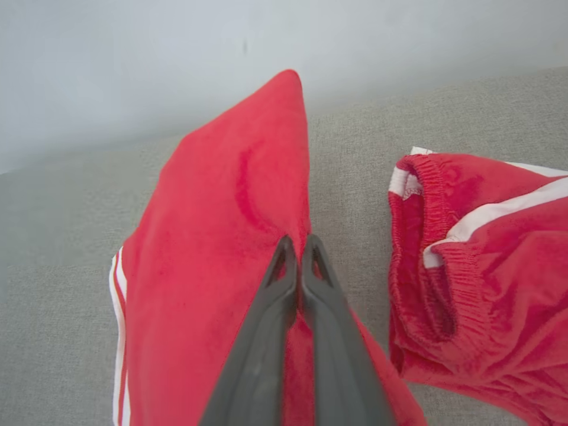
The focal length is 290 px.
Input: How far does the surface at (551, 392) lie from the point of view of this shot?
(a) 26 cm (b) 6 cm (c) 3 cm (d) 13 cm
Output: d
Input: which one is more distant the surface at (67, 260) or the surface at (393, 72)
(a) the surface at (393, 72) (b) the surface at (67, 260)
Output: a
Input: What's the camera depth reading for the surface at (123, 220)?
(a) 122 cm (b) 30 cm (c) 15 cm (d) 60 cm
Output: b
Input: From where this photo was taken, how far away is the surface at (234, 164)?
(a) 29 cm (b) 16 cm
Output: b
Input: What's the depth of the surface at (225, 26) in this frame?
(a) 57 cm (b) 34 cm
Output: b
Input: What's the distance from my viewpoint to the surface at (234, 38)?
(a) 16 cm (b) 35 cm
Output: b
